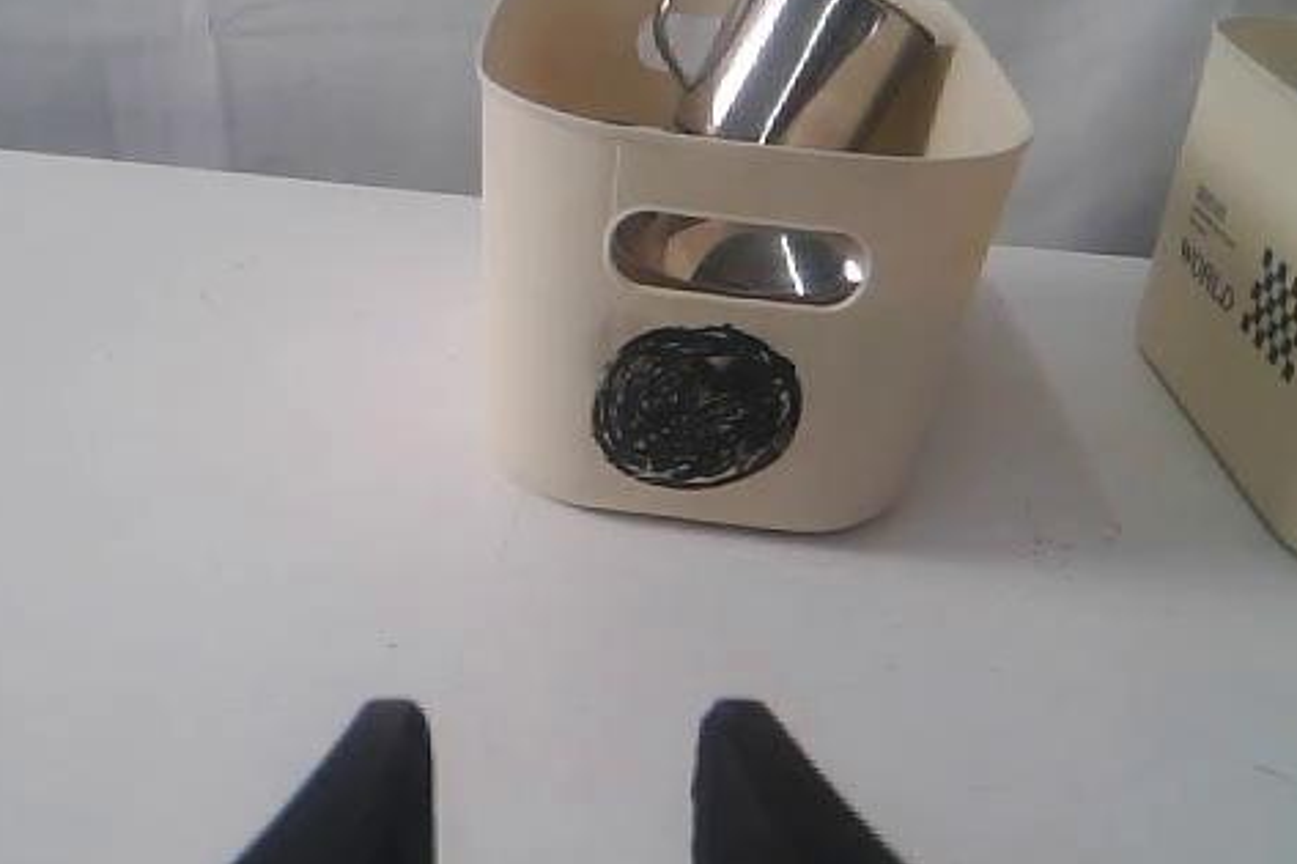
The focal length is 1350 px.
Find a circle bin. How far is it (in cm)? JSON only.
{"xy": [651, 399], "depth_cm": 43.8}
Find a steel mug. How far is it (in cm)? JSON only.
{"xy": [810, 56], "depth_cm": 52.8}
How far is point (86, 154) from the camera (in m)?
0.778
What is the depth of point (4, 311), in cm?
56.8
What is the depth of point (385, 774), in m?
0.100
